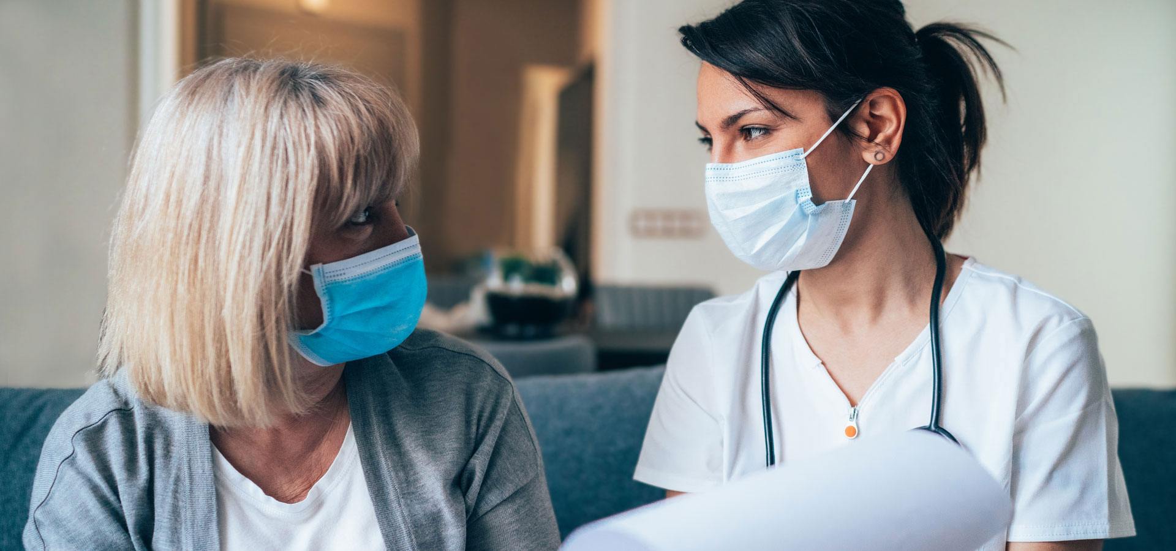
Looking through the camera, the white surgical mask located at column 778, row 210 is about 109.6 centimetres away.
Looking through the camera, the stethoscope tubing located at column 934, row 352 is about 106.3 centimetres away.
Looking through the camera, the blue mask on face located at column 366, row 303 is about 98.6 centimetres away.
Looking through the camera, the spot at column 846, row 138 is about 109.7 centimetres away.
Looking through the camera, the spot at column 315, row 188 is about 92.9 centimetres away.
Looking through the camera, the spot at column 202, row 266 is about 93.2 centimetres away.
